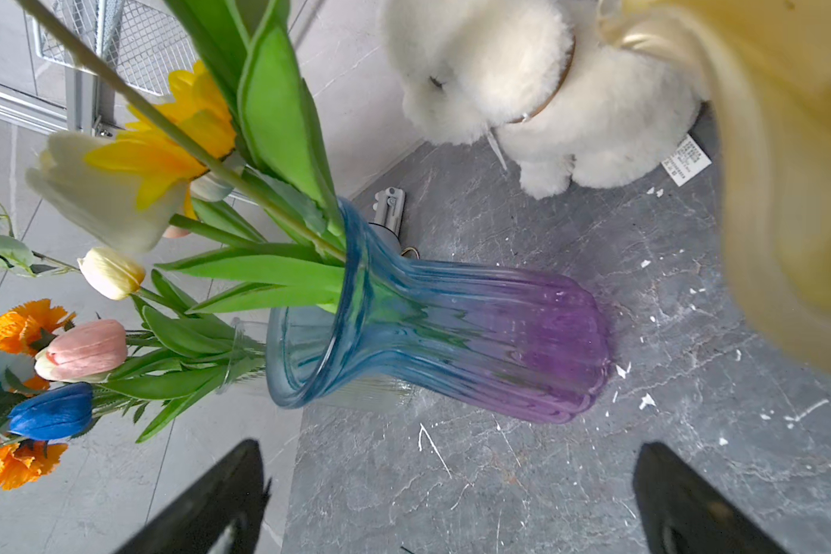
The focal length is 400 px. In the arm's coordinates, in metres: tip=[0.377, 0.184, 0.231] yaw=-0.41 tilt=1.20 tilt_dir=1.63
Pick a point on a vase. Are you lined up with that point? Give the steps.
Vase: pixel (495, 337)
Where the gripper would land if it went straight down: (758, 469)
Offset right in the image ≈ -0.081 m
Offset up in the image ≈ 0.061 m
Image right, in the arm's axes = (cos(yaw), sin(yaw)) = (cos(-0.41), sin(-0.41)) = (0.917, -0.399)
Image up, in the arm's axes = (-sin(yaw), cos(yaw)) = (0.399, 0.917)
Move = offset right * image right + offset up * image up = -0.081 * (0.917, -0.399) + 0.061 * (0.399, 0.917) = (-0.050, 0.088) m
New position = tip + move = (0.377, 0.184) + (-0.050, 0.088) = (0.327, 0.272) m
Length of the move = sqrt((-0.050)^2 + 0.088^2) = 0.101 m
Lined up (within 0.02 m)? 0.101 >= 0.02, so no
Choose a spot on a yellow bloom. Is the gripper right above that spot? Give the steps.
Yellow bloom: pixel (146, 153)
Where the gripper would land if it went straight down: (758, 469)
Offset right in the image ≈ -0.069 m
Offset up in the image ≈ 0.083 m
Image right, in the arm's axes = (cos(yaw), sin(yaw)) = (cos(-0.41), sin(-0.41)) = (0.917, -0.399)
Image up, in the arm's axes = (-sin(yaw), cos(yaw)) = (0.399, 0.917)
Move = offset right * image right + offset up * image up = -0.069 * (0.917, -0.399) + 0.083 * (0.399, 0.917) = (-0.030, 0.104) m
New position = tip + move = (0.377, 0.184) + (-0.030, 0.104) = (0.347, 0.288) m
Length of the move = sqrt((-0.030)^2 + 0.104^2) = 0.108 m
Lined up (within 0.02 m)? 0.108 >= 0.02, so no
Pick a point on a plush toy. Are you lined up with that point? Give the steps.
Plush toy: pixel (499, 54)
Where the gripper would land if it went straight down: (758, 469)
Offset right in the image ≈ -0.009 m
Offset up in the image ≈ 0.168 m
Image right, in the arm's axes = (cos(yaw), sin(yaw)) = (cos(-0.41), sin(-0.41)) = (0.917, -0.399)
Image up, in the arm's axes = (-sin(yaw), cos(yaw)) = (0.399, 0.917)
Move = offset right * image right + offset up * image up = -0.009 * (0.917, -0.399) + 0.168 * (0.399, 0.917) = (0.059, 0.158) m
New position = tip + move = (0.377, 0.184) + (0.059, 0.158) = (0.436, 0.342) m
Length of the move = sqrt(0.059^2 + 0.158^2) = 0.169 m
Lined up (within 0.02 m)? 0.169 >= 0.02, so no
